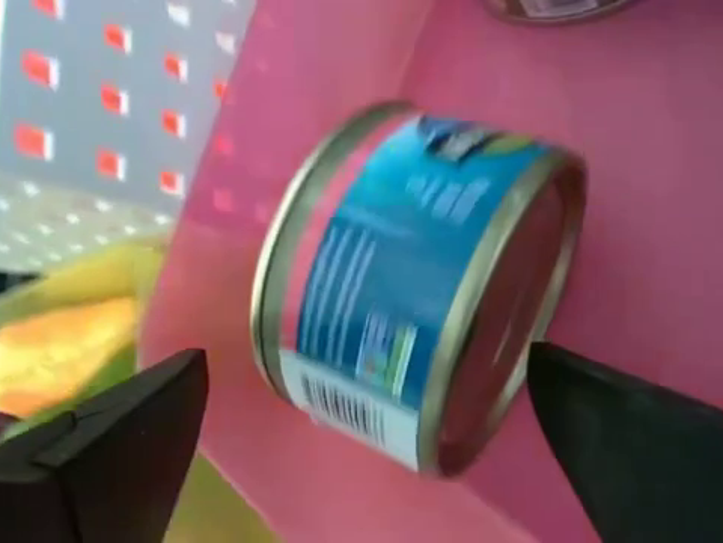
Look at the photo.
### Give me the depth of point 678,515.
71 mm.

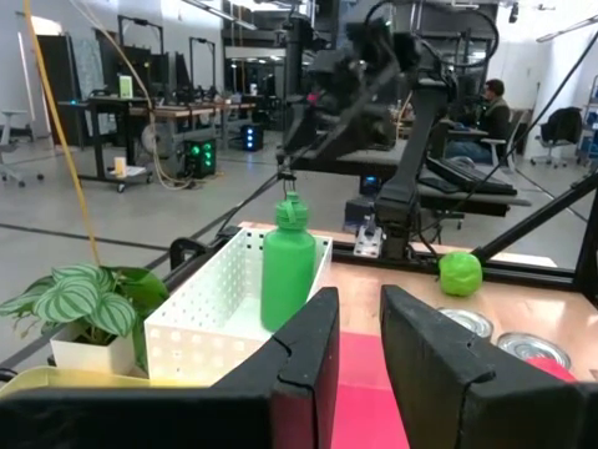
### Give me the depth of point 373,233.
897 mm.

